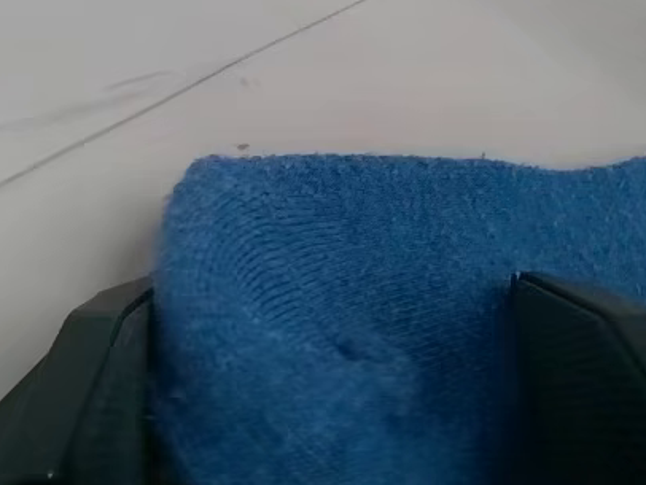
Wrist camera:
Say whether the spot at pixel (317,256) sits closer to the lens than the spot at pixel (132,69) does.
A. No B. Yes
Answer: B
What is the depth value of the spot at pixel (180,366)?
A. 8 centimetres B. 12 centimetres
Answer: A
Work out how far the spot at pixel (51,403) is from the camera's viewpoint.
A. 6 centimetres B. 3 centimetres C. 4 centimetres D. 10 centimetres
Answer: A
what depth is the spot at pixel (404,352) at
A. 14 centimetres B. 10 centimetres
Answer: B
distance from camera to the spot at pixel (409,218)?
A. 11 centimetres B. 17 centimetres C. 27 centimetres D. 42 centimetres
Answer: A
